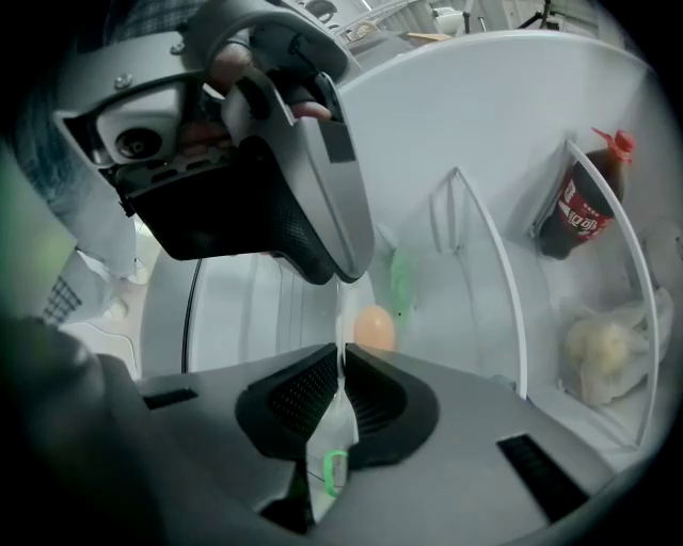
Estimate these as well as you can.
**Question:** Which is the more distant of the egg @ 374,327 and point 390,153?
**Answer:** Point 390,153.

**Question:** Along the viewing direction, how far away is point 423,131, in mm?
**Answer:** 135 millimeters.

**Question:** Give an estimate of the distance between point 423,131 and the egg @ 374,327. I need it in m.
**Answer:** 0.214 meters.

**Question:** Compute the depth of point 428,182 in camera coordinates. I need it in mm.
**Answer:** 201 millimeters.

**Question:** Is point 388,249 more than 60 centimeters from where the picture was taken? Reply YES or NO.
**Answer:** NO.

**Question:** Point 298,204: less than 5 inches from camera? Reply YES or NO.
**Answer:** YES.

